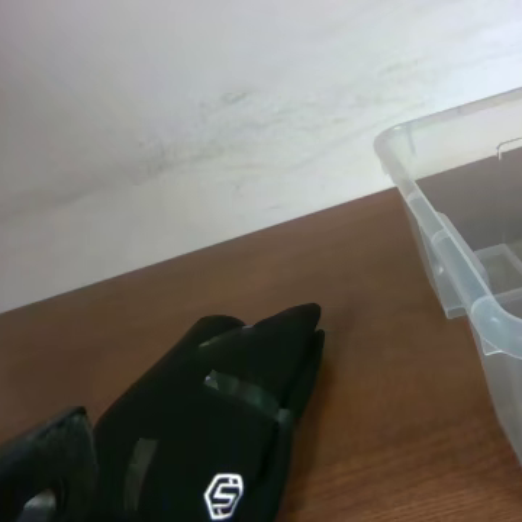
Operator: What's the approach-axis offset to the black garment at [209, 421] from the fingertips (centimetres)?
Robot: 13.5 cm.
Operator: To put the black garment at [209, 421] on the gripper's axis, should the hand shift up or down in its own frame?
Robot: Down.
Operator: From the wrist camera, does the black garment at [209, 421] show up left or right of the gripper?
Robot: Left.
